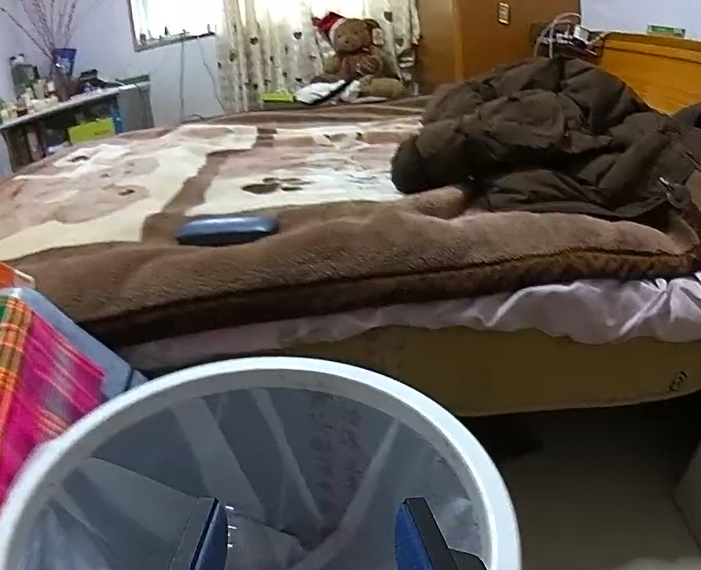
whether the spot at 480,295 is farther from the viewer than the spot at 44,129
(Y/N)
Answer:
N
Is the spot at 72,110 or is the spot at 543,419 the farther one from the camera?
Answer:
The spot at 72,110
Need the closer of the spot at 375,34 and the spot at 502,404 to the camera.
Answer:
The spot at 502,404
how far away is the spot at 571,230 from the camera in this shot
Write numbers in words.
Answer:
Six hundred six millimetres
